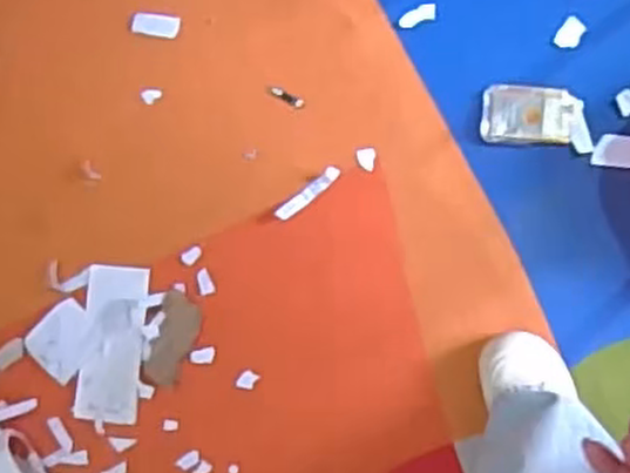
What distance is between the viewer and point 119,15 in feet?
3.97

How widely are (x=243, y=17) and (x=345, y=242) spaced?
32.3 cm

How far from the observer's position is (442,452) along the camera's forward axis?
3.651 feet

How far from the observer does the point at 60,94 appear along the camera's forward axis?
4.019 ft

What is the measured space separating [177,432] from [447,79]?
566 mm

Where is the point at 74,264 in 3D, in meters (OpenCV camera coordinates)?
(-0.316, 0.037, 1.213)

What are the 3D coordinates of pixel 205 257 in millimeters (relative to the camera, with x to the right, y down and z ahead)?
(-140, 27, 1178)

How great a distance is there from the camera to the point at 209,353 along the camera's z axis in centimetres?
117.1

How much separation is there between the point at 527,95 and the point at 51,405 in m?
0.72

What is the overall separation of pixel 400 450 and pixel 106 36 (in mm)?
655

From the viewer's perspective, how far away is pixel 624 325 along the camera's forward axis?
1089mm

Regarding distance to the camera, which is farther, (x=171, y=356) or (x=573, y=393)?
(x=171, y=356)

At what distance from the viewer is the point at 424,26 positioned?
45.44 inches

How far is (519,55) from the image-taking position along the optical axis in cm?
113.4

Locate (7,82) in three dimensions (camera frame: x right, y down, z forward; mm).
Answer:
(-409, -205, 1242)

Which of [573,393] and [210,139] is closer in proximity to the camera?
[573,393]

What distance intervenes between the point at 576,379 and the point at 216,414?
1.494ft

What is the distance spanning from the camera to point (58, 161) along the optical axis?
4.014ft

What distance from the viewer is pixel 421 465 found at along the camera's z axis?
1.11 m

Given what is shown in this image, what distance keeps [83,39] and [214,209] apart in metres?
0.28

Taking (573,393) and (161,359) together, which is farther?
(161,359)
